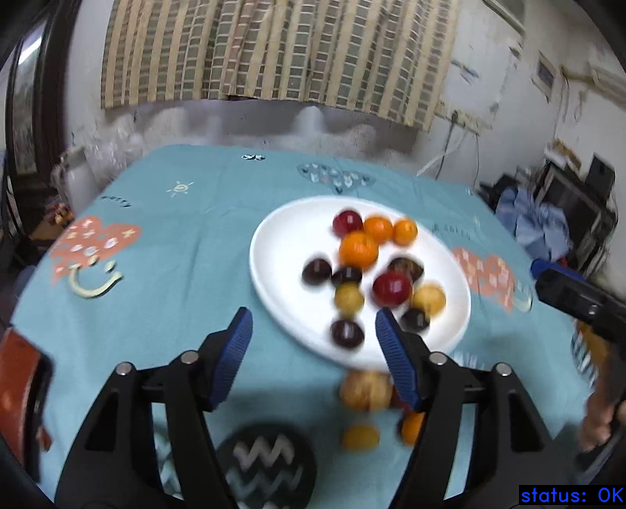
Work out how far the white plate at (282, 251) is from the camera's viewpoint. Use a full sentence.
The distance between the lens and the white plate at (282, 251) is 26.9 centimetres.
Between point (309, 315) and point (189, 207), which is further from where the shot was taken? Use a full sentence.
From the camera's viewpoint, the farther of point (189, 207) and point (309, 315) is point (189, 207).
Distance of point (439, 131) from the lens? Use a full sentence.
Seen from the camera, point (439, 131) lies at a depth of 93.6 centimetres.
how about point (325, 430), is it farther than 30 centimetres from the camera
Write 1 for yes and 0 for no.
0
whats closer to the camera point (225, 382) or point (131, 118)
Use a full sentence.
Of the two, point (225, 382) and point (131, 118), the one nearest the camera is point (225, 382).
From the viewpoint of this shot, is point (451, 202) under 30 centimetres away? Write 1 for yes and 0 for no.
0
